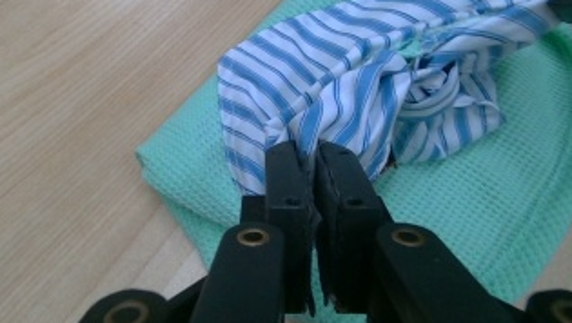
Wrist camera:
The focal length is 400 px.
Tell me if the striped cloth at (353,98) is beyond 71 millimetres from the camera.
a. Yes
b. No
a
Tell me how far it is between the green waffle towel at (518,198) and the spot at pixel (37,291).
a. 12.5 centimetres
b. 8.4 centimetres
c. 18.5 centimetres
c
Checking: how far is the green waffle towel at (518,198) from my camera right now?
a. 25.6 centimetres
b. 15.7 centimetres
b
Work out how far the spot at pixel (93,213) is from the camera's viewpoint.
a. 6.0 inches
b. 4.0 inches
a
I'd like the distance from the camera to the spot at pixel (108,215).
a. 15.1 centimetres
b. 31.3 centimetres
a
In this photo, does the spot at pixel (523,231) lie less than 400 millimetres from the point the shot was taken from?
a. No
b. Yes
b
